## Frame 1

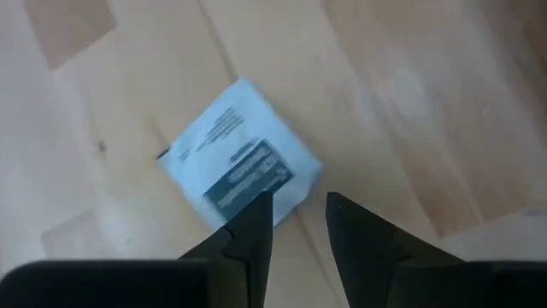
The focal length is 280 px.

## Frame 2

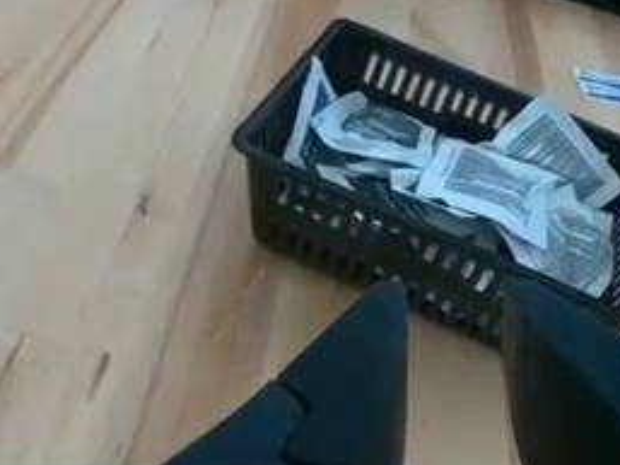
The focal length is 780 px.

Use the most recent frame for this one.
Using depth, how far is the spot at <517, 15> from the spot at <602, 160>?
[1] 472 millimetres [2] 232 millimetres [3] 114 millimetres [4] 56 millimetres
2
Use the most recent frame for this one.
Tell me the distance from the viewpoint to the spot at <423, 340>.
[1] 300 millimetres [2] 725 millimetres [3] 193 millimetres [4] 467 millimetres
1
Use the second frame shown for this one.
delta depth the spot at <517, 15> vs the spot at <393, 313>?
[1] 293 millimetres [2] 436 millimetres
2
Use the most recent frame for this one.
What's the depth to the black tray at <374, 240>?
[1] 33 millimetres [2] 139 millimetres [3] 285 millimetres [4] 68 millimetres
3
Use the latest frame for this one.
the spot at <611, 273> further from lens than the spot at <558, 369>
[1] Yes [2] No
1
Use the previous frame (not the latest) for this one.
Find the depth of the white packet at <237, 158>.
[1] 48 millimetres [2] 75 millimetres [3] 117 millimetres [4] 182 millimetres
3
